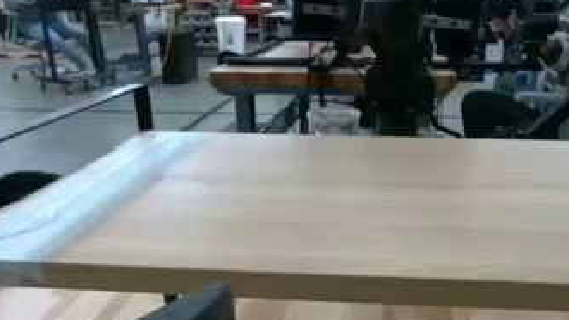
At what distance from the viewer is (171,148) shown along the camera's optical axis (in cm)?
37.5

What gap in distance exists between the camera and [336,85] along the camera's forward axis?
1.73 metres

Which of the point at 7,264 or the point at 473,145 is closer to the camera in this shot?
the point at 7,264

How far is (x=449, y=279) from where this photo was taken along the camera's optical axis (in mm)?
193

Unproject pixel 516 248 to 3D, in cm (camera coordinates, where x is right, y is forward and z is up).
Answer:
(9.3, 21.0, -3.5)

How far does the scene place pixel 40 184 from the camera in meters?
0.68

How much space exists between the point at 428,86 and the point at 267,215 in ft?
1.63

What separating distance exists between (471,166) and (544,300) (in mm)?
131

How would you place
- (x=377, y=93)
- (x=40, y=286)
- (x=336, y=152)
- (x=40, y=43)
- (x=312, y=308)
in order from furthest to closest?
(x=40, y=43), (x=377, y=93), (x=312, y=308), (x=336, y=152), (x=40, y=286)

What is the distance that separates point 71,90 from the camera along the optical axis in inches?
216.50

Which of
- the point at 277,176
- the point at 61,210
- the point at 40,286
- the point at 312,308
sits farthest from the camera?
the point at 312,308

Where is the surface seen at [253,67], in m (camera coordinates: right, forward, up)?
(-0.090, 1.867, 0.291)

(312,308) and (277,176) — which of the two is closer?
(277,176)

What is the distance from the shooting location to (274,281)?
0.21 meters

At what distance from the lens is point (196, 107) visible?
16.069 ft

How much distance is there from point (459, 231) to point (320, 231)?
0.196 feet

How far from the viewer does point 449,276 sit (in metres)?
0.19

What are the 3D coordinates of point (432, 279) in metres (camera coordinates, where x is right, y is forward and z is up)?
(0.054, 0.195, -0.043)

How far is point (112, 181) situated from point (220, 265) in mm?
127

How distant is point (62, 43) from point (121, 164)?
18.454 ft

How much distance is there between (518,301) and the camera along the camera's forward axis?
0.623ft

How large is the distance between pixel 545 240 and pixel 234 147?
21.4cm

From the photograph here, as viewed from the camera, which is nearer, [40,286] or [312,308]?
[40,286]
